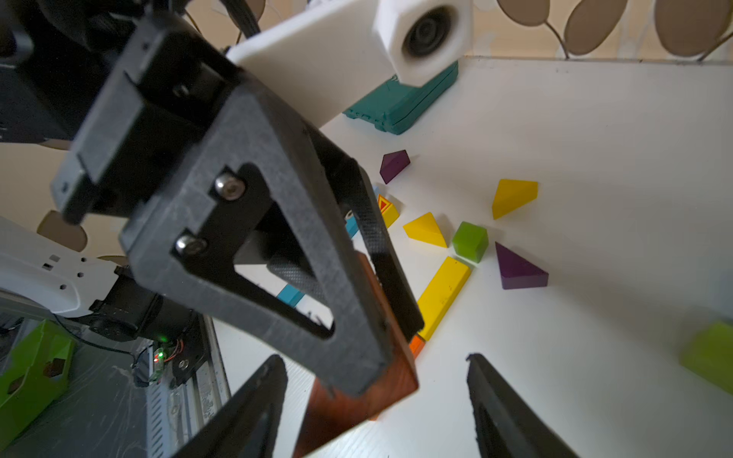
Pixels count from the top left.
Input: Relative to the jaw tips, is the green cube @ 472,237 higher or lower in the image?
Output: Higher.
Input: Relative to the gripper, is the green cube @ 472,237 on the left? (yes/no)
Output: No.
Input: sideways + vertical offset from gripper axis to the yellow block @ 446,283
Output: 8.4 cm to the right, then 10.2 cm down.
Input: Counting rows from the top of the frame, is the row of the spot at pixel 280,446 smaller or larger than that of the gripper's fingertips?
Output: Larger.
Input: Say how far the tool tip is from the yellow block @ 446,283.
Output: ~22.0 cm.
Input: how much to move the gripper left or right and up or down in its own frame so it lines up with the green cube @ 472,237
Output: 11.3 cm to the right, then 5.7 cm down.
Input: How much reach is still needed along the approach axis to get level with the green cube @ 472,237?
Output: ~19.7 cm.
